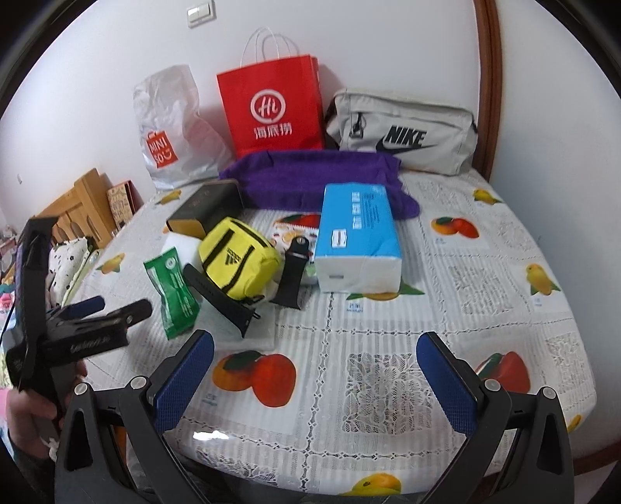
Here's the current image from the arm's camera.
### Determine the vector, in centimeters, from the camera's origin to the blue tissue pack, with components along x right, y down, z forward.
[4.0, -1.2, 22.9]

